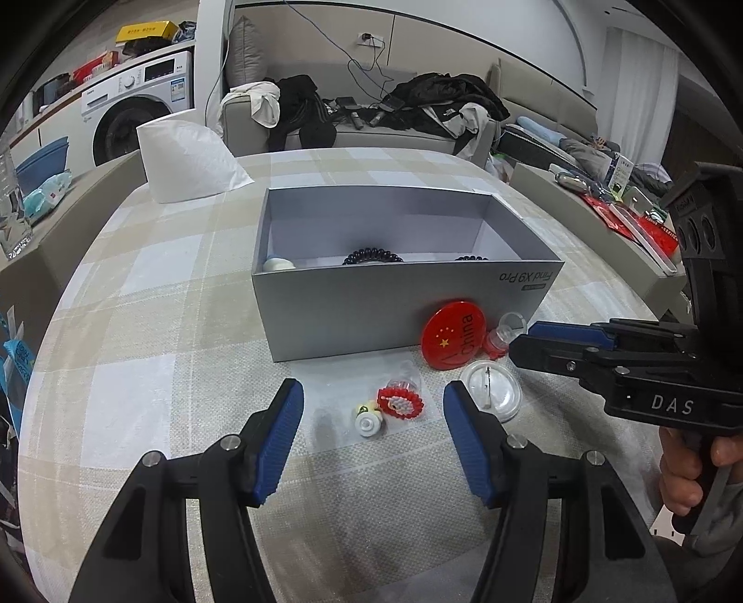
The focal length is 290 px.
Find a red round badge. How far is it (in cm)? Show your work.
Pixel: (452, 337)
Edge pixels: (427, 362), (480, 309)
Size in pixels = sqrt((480 - 427)**2 + (362 - 309)**2) = 75 px
Actual size ~ 4.2 cm
Distance = focal length * actual size / size in pixels = 290 * 4.2 / 75 = 16.2 cm
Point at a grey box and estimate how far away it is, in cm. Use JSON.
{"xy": [321, 308], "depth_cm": 13.1}
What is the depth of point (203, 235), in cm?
23.8
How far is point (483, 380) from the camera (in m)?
0.160
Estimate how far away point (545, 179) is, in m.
0.401
